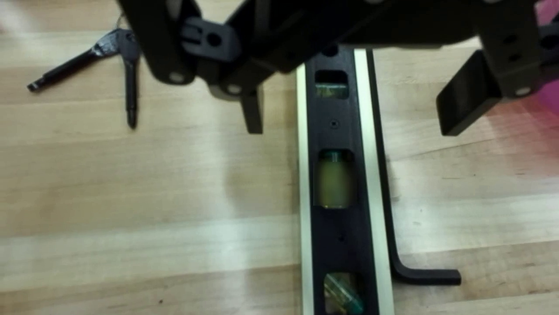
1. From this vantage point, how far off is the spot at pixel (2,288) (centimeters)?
16.5
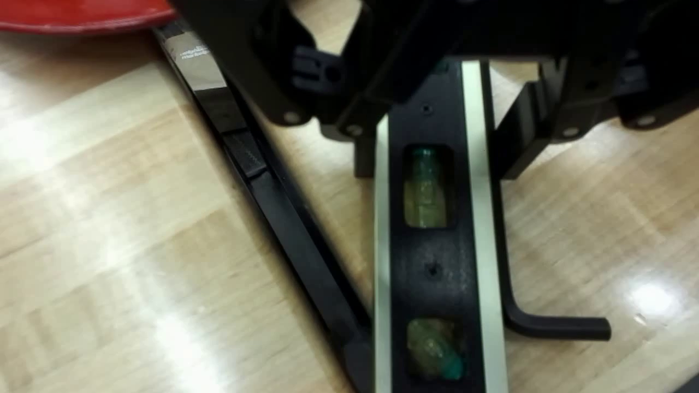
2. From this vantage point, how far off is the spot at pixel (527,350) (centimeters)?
13.3
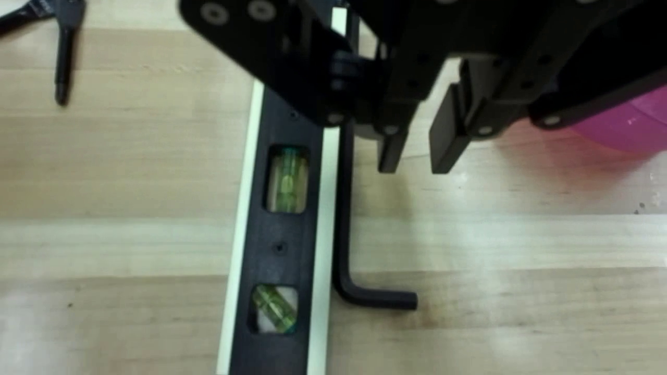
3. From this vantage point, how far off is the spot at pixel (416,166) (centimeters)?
20.1
